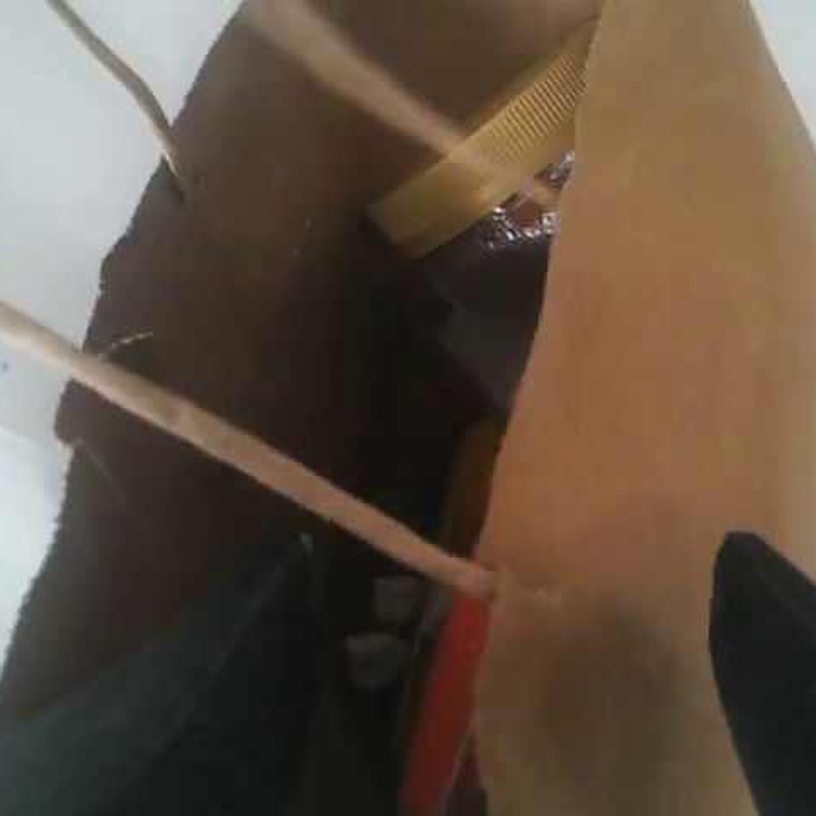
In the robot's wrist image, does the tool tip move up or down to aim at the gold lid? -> Up
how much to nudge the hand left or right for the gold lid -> 0.4cm right
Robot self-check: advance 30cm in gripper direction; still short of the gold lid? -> Nope
